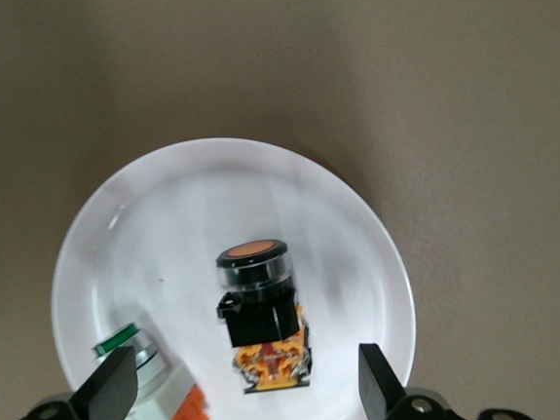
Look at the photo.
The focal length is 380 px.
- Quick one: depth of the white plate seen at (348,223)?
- 7.3 inches
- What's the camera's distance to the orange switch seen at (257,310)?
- 6.7 inches
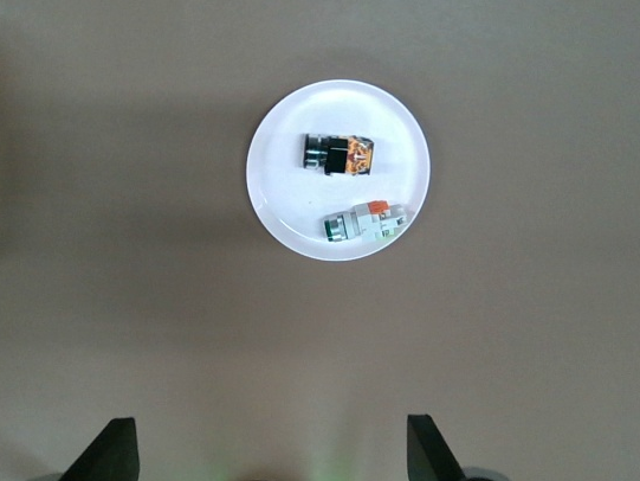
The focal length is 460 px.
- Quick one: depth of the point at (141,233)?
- 19.9 inches
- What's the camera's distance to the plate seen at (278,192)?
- 19.1 inches
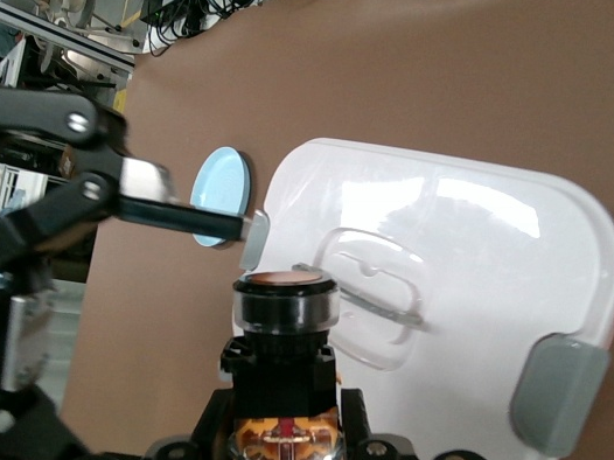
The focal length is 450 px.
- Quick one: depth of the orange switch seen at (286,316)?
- 5.2 inches
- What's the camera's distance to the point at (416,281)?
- 12.8 inches
